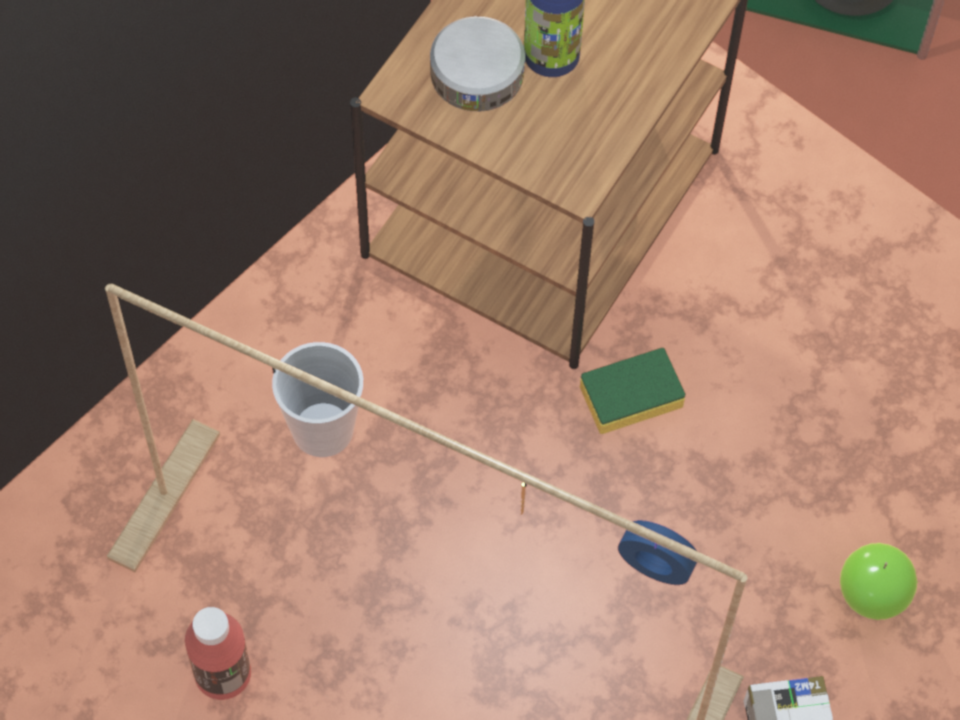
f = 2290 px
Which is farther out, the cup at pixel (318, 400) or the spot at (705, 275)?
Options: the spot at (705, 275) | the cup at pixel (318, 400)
the spot at (705, 275)
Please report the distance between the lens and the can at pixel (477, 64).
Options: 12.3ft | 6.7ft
6.7ft
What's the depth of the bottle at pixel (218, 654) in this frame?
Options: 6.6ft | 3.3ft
6.6ft
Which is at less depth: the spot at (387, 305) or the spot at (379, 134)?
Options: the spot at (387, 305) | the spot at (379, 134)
the spot at (387, 305)
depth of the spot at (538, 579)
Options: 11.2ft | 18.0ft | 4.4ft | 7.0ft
7.0ft
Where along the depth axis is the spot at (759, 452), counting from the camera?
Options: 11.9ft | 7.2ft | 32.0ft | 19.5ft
7.2ft
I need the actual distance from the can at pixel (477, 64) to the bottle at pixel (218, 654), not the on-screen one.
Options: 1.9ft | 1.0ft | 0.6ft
1.9ft
